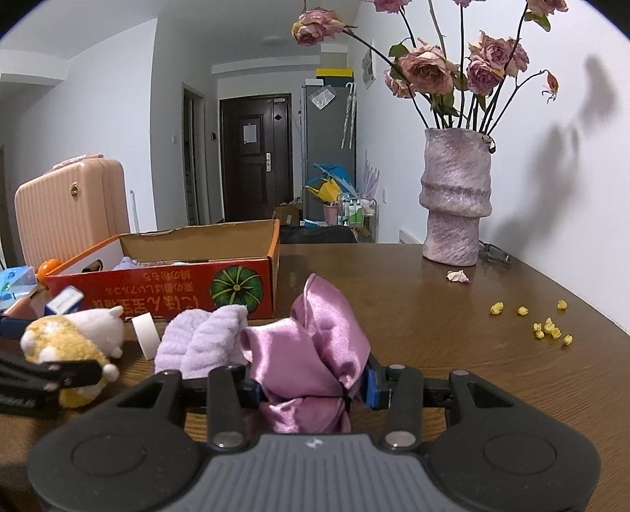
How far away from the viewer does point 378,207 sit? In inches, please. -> 76.7
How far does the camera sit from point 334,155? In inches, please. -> 109.9
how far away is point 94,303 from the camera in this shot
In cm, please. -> 29.2
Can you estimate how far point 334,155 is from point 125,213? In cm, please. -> 258.7
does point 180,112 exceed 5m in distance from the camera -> no
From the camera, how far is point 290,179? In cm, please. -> 454.9
